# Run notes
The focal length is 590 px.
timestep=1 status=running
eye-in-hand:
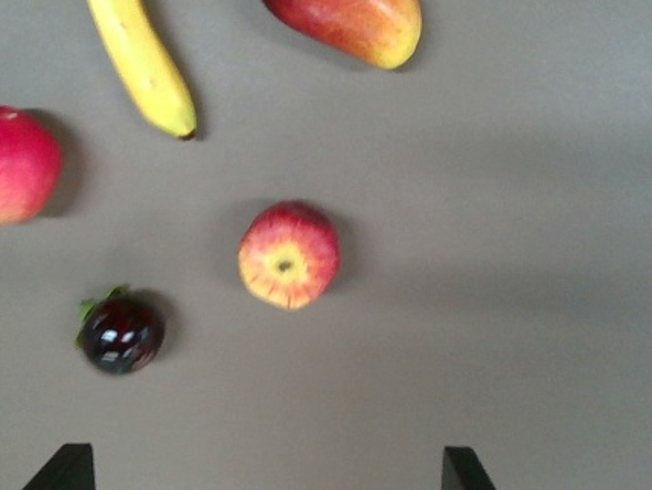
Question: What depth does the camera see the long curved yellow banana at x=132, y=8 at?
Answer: About 374 mm.

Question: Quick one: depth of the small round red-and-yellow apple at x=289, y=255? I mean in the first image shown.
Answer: About 379 mm.

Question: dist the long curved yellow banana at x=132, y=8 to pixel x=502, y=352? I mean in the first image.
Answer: About 359 mm.

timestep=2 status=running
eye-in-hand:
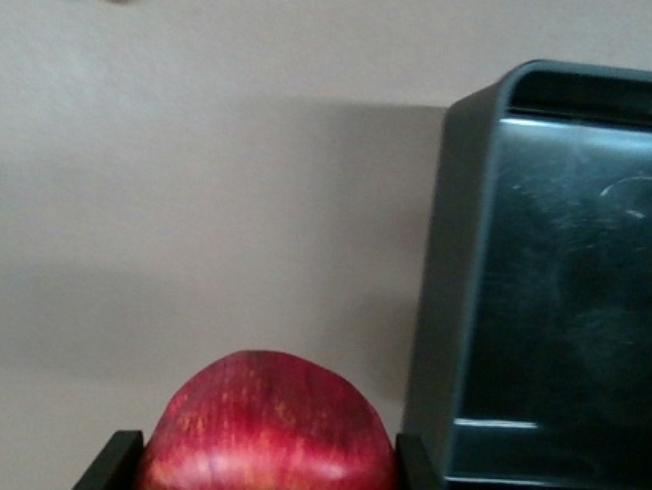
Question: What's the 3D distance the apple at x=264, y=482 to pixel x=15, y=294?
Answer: About 309 mm.

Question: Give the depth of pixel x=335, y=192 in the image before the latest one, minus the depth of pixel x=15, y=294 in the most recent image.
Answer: 64 mm.

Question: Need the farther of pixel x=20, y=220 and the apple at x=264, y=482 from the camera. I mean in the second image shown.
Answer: Pixel x=20, y=220.

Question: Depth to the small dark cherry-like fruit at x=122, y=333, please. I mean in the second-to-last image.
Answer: About 413 mm.

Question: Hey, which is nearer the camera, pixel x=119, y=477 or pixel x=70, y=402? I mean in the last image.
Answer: Pixel x=119, y=477.

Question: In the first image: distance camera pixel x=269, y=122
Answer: About 422 mm.

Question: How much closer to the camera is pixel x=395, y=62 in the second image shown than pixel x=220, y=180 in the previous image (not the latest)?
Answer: 92 mm.

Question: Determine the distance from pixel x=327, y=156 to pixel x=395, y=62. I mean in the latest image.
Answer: About 66 mm.

